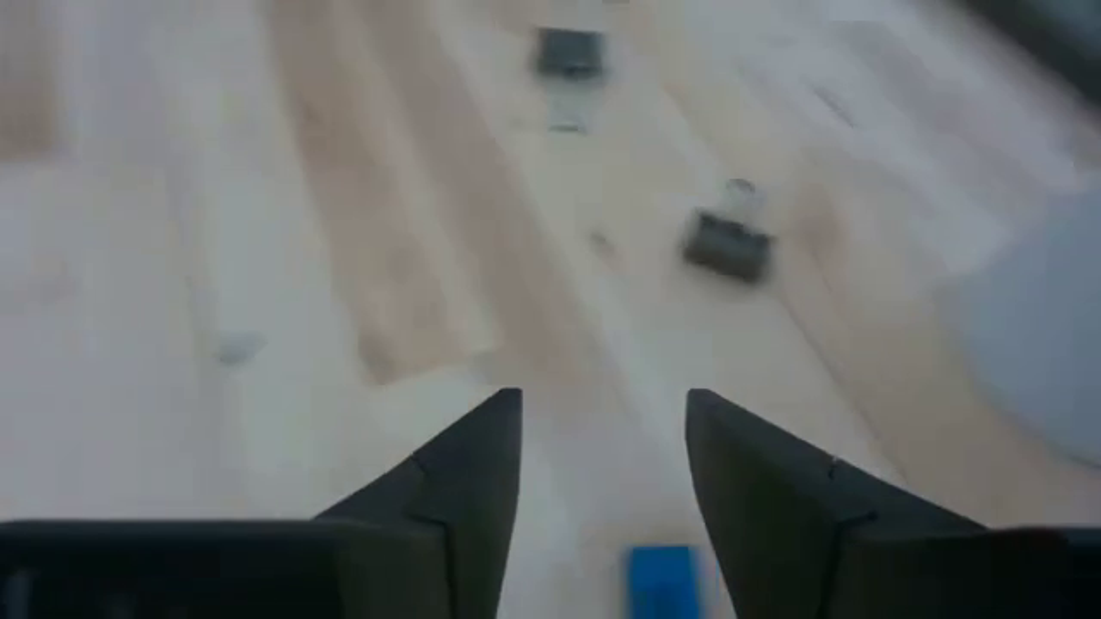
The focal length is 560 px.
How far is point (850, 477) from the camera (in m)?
0.069
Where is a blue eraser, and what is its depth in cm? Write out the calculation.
Location: (663, 590)
Endpoints: (628, 582), (695, 582)
Apparent size = 695 − 628 = 67 px
True size ≈ 2.0 cm
Depth = focal length × true size ÷ apparent size = 560 × 2.0 ÷ 67 = 16.7 cm
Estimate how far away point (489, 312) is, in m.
0.213
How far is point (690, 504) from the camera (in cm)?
18.3
